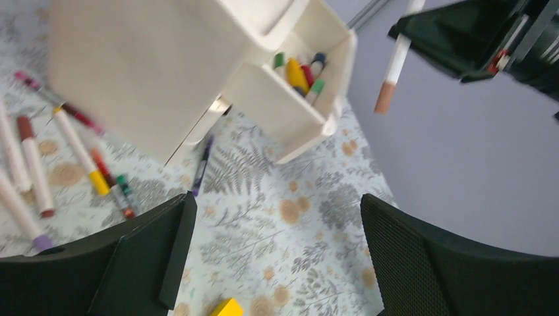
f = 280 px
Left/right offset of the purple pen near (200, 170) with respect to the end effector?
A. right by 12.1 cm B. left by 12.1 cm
B
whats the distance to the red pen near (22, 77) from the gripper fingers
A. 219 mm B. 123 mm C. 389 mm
C
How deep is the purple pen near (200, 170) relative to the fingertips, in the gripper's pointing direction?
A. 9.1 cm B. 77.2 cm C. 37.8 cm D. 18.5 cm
D
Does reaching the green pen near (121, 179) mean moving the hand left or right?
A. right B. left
B
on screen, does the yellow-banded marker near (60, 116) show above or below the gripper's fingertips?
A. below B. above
B
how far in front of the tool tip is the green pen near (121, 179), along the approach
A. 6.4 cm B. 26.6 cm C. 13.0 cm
C
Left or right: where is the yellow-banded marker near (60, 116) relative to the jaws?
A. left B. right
A
